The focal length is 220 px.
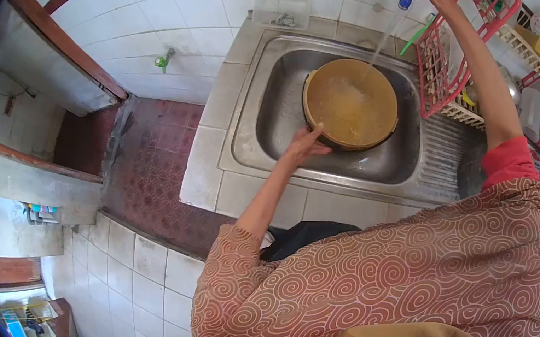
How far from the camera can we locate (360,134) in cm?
58.7

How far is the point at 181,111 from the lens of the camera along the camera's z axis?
159.4cm

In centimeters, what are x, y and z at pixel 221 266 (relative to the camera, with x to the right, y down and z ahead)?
(-7.3, 14.2, 29.1)

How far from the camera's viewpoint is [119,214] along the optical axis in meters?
1.47

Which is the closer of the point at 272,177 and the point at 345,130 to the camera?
the point at 272,177

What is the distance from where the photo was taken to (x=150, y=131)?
5.283 feet

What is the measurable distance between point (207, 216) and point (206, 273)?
113.7 centimetres

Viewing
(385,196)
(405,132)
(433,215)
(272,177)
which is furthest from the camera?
(405,132)

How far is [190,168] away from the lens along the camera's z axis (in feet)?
1.69

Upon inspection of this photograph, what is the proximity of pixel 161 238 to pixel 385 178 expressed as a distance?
5.002ft

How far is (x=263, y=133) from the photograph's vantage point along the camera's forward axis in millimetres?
575

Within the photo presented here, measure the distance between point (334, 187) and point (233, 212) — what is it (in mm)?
235

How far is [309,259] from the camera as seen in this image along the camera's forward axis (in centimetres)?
27.3

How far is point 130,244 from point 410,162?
1.77 metres

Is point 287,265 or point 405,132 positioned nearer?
point 287,265

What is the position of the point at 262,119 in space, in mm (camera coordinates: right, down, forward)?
(-22, -130, 564)

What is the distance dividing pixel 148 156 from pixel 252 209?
1516 mm

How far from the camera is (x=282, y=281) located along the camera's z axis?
0.800ft

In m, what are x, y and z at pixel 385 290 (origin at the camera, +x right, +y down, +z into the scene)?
(0.098, 0.110, 0.150)

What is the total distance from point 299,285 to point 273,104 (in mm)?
505

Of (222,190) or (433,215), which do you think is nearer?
(433,215)

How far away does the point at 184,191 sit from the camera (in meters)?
0.50

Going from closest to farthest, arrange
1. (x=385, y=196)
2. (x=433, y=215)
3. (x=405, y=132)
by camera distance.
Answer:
(x=433, y=215) < (x=385, y=196) < (x=405, y=132)
